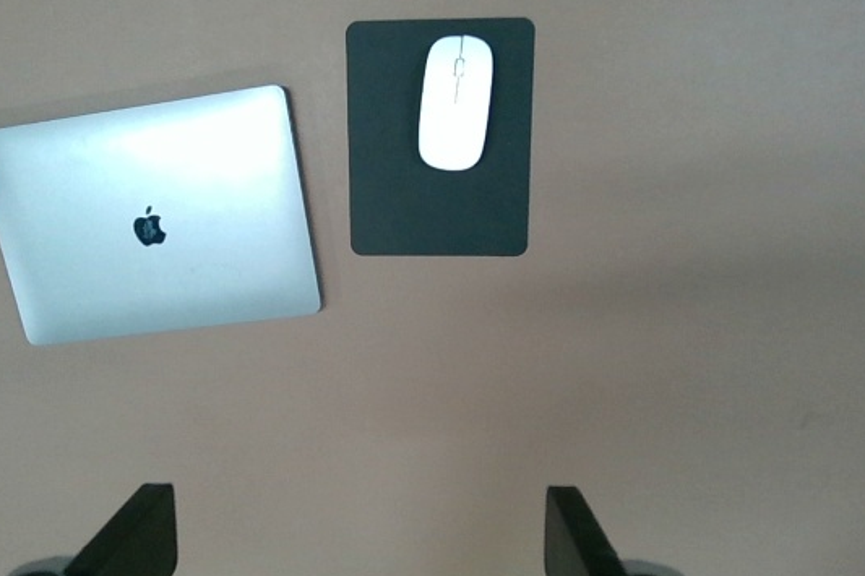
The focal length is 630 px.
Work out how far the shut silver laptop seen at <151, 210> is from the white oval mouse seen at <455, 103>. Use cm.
around 29.7cm
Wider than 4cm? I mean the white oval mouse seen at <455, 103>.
yes
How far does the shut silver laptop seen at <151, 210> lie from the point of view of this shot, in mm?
around 588mm
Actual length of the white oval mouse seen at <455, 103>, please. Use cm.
around 11.1cm
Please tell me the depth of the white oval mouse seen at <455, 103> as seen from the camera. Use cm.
around 54.0cm
